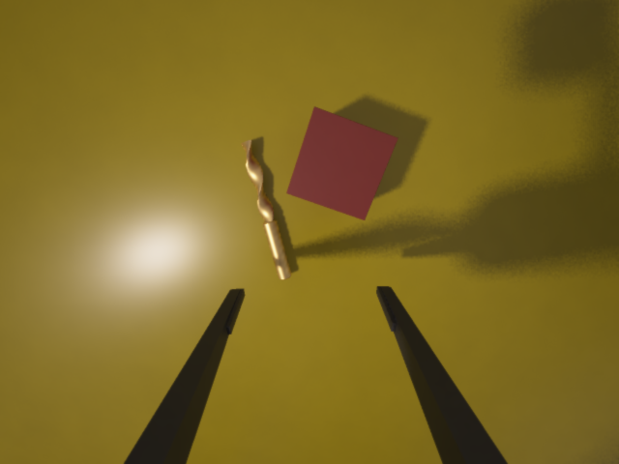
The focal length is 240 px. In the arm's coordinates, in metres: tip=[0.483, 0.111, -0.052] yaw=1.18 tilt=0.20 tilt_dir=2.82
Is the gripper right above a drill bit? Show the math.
Drill bit: pixel (267, 214)
Where the gripper would land: (310, 268)
Error right in the image ≈ -0.028 m
Error up in the image ≈ 0.041 m
Image right, in the arm's axes = (cos(yaw), sin(yaw)) = (cos(1.18), sin(1.18)) = (0.381, 0.925)
Image up, in the arm's axes = (-sin(yaw), cos(yaw)) = (-0.925, 0.381)
Move = error right * image right + error up * image up = -0.028 * (0.381, 0.925) + 0.041 * (-0.925, 0.381) = (-0.049, -0.010) m
Goal = tip + move = (0.483, 0.111) + (-0.049, -0.010) = (0.434, 0.101) m
Length of the move = sqrt((-0.049)^2 + (-0.010)^2) = 0.050 m
Lined up (within 0.02 m)? 0.050 >= 0.02, so no
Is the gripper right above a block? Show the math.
Block: pixel (340, 163)
Where the gripper would land: (310, 268)
Error right in the image ≈ 0.016 m
Error up in the image ≈ 0.071 m
Image right, in the arm's axes = (cos(yaw), sin(yaw)) = (cos(1.18), sin(1.18)) = (0.381, 0.925)
Image up, in the arm's axes = (-sin(yaw), cos(yaw)) = (-0.925, 0.381)
Move = error right * image right + error up * image up = 0.016 * (0.381, 0.925) + 0.071 * (-0.925, 0.381) = (-0.060, 0.042) m
Goal = tip + move = (0.483, 0.111) + (-0.060, 0.042) = (0.423, 0.153) m
Length of the move = sqrt((-0.060)^2 + 0.042^2) = 0.073 m
Lined up (within 0.02 m)? 0.073 >= 0.02, so no
